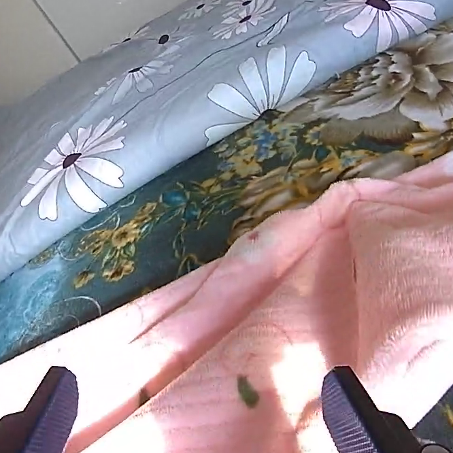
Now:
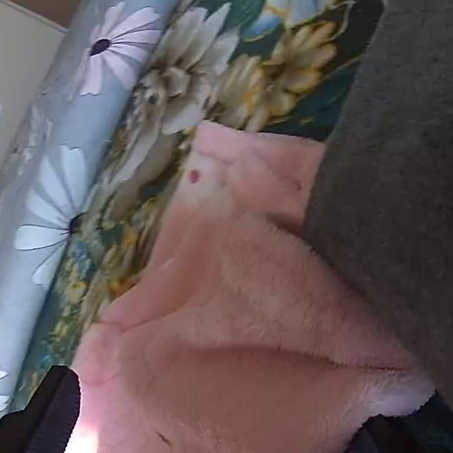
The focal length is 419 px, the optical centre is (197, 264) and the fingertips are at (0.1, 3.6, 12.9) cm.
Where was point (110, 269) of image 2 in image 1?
[300, 174]
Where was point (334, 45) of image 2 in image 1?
out of view
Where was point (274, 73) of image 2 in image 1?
out of view
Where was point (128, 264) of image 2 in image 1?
[325, 183]
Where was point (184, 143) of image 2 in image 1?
[420, 134]
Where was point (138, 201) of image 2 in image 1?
[354, 144]
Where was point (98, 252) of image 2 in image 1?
[289, 152]
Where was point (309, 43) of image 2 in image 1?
out of view
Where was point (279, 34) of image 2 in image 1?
out of view
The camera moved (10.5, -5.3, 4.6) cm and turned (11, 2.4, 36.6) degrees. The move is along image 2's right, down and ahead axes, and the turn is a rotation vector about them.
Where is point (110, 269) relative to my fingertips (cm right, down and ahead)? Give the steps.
In image 1: (300, 174)
Lens distortion: small
Without the rotation = (300, 174) rotated by (-11, -2.4, -36.6) degrees = (233, 215)
Disparity in x = 233 - 110 = 123 px
Pixels from centre = 233 - 197 = 36 px
Depth = (focal length · move right - pixels from centre · move ahead) / disparity = (419 · 10.5 - 36 · 4.6) / 123 = (4399.5 - 165.6) / 123 = 4233.9 / 123 = 34.4 cm
Right of the camera = (x - centre x) · depth / focal length = (110 - 197) · 34.4 / 419 = -7.1 cm
Down from the camera = (y - centre y) · depth / focal length = (269 - 264) · 34.4 / 419 = 0.4 cm
Offset = (right, down, depth) - fingertips = (-7.1, 0.4, 34.4) - (0.1, 3.6, 12.9) = (-7.2, -3.2, 21.5) cm
Between the fingers? no
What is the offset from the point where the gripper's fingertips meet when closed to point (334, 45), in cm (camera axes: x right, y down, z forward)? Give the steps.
In image 1: out of view, so can't triangulate
Depth by eye ≈ 20.1 cm
Right of the camera ≈ 7.6 cm
Down from the camera ≈ -12.2 cm
Offset = (right, down, depth) - fingertips = (7.6, -12.2, 20.1) - (0.1, 3.6, 12.9) = (7.5, -15.8, 7.2) cm
Between the fingers? no
